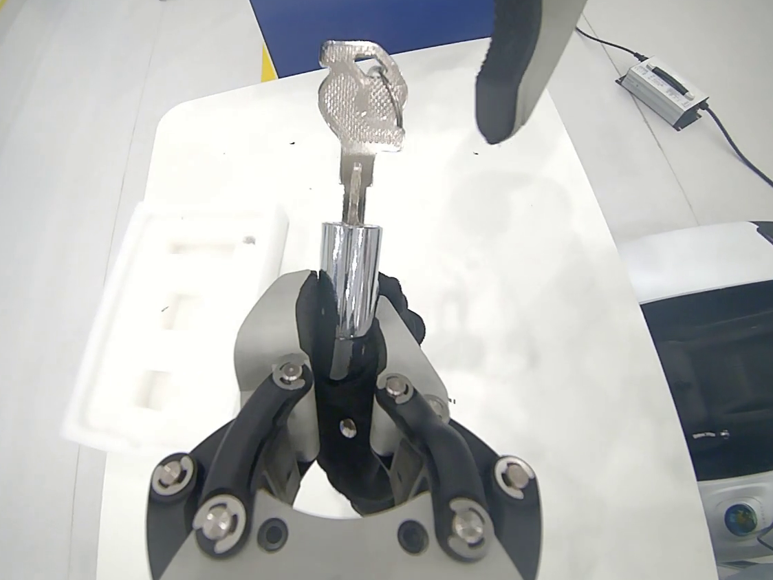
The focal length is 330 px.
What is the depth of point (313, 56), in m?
0.556
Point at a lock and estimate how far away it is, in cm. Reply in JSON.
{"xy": [351, 277], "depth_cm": 10.5}
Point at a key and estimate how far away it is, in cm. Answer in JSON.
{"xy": [362, 103], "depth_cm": 9.8}
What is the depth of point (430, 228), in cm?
39.9
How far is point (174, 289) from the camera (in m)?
0.392
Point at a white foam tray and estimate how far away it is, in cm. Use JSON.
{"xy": [111, 347], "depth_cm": 37.4}
